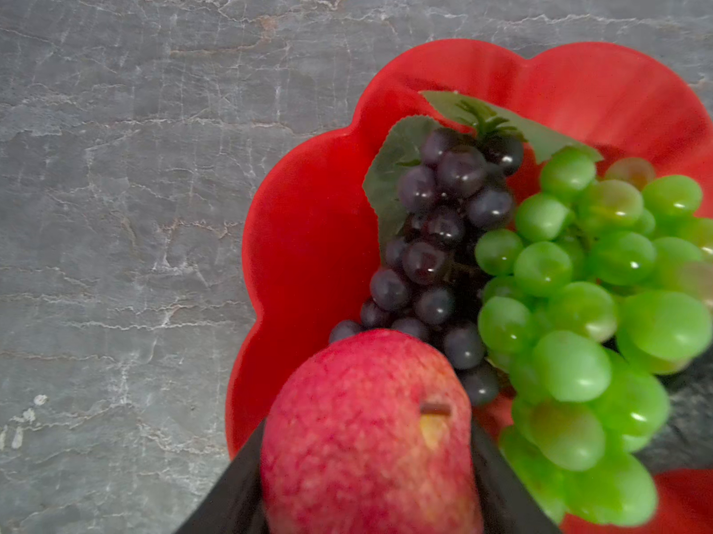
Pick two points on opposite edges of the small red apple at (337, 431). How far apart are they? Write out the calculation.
Physical size ≈ 5.0 cm
Endpoints: (264, 431), (469, 431)
Size in pixels = 469 - 264 = 205 px
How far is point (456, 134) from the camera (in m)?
0.120
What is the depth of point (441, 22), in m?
0.201
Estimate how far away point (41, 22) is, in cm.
21.0
